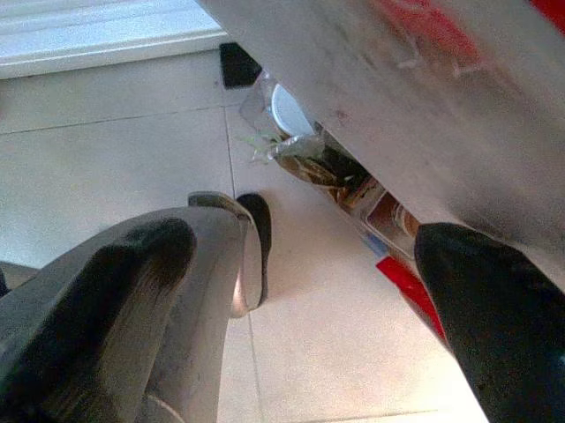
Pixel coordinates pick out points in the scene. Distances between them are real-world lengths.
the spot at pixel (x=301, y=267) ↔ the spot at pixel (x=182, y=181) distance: 26.1 cm
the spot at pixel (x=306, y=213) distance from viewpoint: 62.6 cm
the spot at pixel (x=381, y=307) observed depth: 63.4 cm
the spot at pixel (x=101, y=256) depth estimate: 7.2 cm
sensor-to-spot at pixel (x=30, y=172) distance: 64.2 cm
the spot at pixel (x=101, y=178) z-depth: 63.6 cm
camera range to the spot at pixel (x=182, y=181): 63.0 cm
